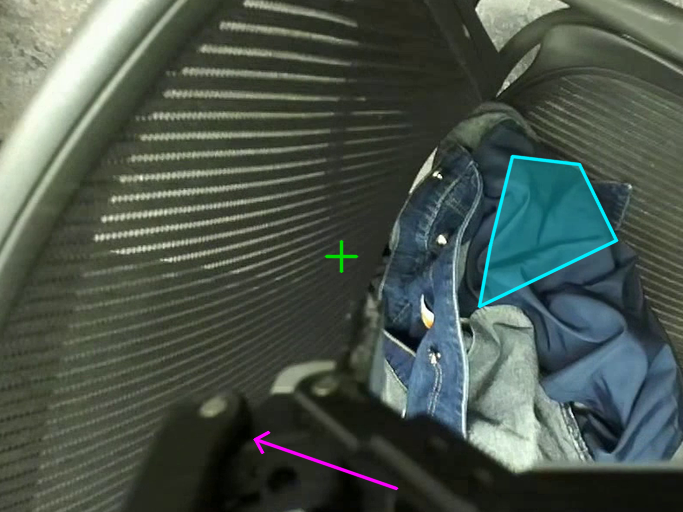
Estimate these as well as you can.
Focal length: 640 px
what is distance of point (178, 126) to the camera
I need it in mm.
Approximately 260 mm.
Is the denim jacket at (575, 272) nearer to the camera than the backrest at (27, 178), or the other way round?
The backrest.
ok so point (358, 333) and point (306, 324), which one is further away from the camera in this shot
Point (306, 324).
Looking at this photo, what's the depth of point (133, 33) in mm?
Approximately 219 mm.
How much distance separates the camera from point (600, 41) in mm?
Approximately 615 mm.
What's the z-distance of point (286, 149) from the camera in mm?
Approximately 333 mm.
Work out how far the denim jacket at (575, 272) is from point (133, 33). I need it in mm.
Approximately 473 mm.
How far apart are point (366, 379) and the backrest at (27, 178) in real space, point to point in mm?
Approximately 165 mm.
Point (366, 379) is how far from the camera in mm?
Approximately 126 mm.
